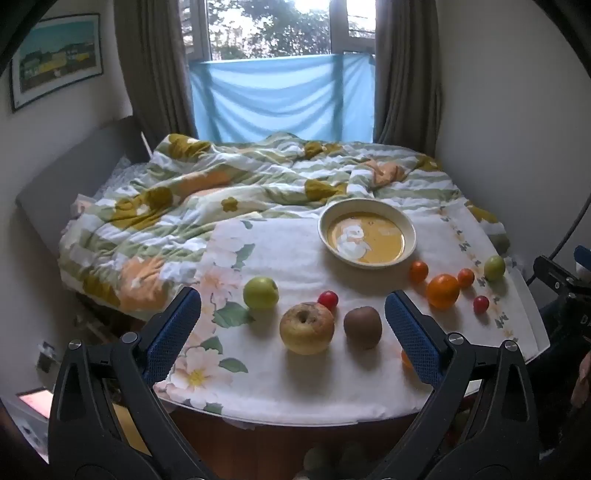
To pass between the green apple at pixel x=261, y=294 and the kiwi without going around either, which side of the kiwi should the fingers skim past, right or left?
left
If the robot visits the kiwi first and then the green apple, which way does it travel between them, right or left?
left
